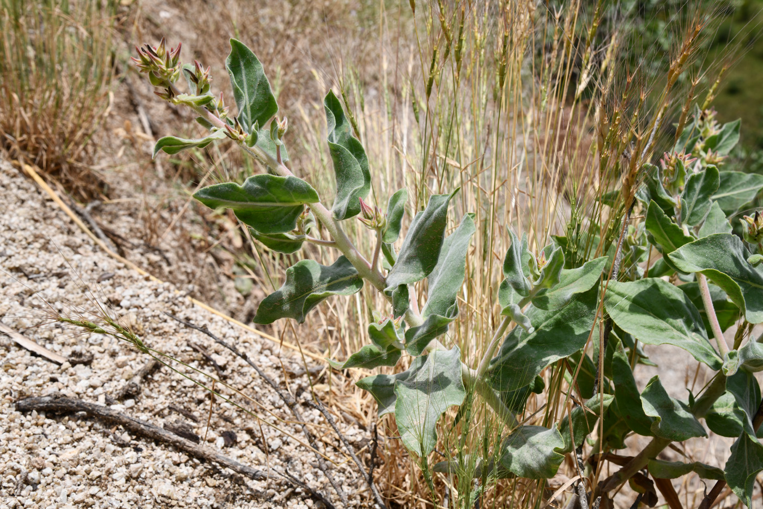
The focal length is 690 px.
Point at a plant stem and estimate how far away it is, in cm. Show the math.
Pixel: (324, 219)
Edges: (200, 106), (423, 322)
Size in pixels = √((423 − 200)² + (322 − 106)²) = 310 px
Physical size ≈ 15.6 cm
Distance from the camera = focal length × physical size / size in pixels = 690 × 15.6 / 310 = 34.7 cm
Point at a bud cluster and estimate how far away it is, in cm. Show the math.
Pixel: (159, 63)
Edges: (135, 47), (179, 76)
Size in pixels = √((179 − 135)² + (76 − 47)²) = 53 px
Physical size ≈ 2.3 cm
Distance from the camera = focal length × physical size / size in pixels = 690 × 2.3 / 53 = 29.9 cm
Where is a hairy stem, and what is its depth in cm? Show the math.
Pixel: (712, 315)
Edges: (698, 272), (725, 357)
Size in pixels = √((725 − 698)² + (357 − 272)²) = 89 px
Physical size ≈ 4.9 cm
Distance from the camera = focal length × physical size / size in pixels = 690 × 4.9 / 89 = 38.0 cm
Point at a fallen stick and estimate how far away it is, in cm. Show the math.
Pixel: (135, 429)
Edges: (16, 401), (265, 474)
Size in pixels = √((265 − 16)² + (474 − 401)²) = 259 px
Physical size ≈ 16.2 cm
Distance from the camera = focal length × physical size / size in pixels = 690 × 16.2 / 259 = 43.2 cm
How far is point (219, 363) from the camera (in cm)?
49.6
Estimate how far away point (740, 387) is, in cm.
36.9
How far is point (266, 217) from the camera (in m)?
0.32
